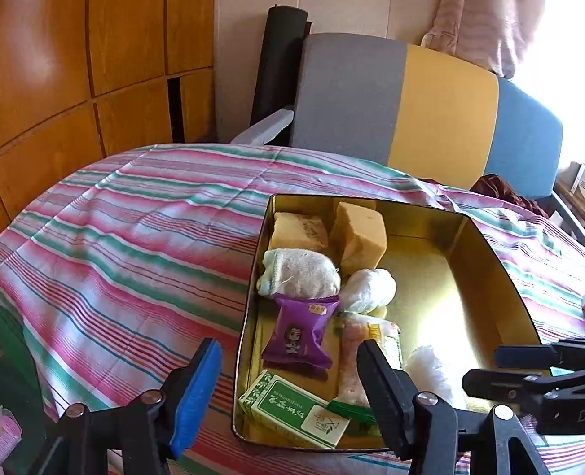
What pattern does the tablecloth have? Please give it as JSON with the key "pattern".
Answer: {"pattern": "stripes"}
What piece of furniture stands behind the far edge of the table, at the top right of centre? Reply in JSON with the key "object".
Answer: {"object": "chair"}
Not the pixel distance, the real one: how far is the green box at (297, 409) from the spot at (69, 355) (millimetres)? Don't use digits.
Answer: Two hundred twenty-nine millimetres.
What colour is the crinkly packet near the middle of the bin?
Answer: It is purple.
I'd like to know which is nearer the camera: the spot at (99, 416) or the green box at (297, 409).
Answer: The spot at (99, 416).
